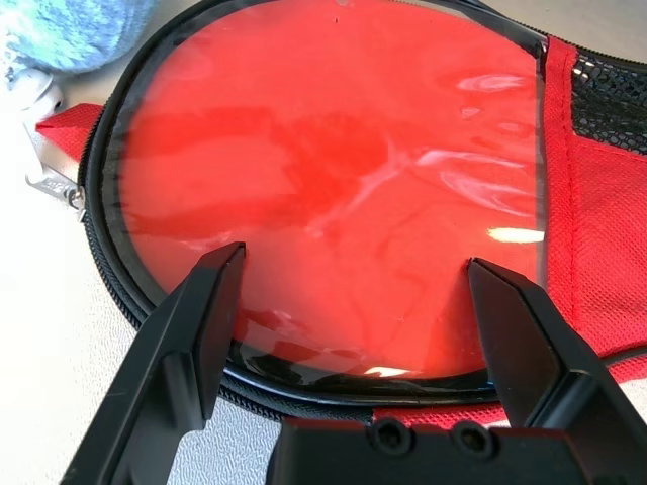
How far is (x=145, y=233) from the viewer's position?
133mm

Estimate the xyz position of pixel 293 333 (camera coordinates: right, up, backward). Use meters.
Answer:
(-0.009, -0.028, -0.126)

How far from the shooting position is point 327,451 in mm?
56

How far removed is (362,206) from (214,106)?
0.230 feet

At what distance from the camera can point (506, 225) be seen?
14.2 centimetres

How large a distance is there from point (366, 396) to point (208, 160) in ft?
0.322

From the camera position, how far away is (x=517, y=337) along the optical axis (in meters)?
0.095

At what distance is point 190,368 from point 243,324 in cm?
5.0

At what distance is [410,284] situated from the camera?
133 millimetres

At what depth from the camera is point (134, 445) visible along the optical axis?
2.41 inches

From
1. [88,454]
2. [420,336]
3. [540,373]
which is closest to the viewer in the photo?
[88,454]

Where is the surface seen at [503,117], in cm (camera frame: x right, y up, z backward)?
(7.4, 5.2, -16.4)

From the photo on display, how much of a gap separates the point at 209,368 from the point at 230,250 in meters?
0.038

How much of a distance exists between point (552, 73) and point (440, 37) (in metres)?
0.052

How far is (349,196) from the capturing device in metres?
0.143

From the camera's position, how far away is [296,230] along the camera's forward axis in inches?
5.41

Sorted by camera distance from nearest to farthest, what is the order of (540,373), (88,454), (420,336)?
(88,454) < (540,373) < (420,336)

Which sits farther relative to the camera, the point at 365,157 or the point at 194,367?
the point at 365,157

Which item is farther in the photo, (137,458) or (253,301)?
(253,301)

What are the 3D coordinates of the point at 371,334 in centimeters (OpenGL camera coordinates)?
(1.5, -2.9, -12.6)

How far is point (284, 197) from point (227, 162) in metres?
0.026

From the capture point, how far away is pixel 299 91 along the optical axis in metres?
0.159

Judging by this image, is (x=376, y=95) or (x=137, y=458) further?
(x=376, y=95)
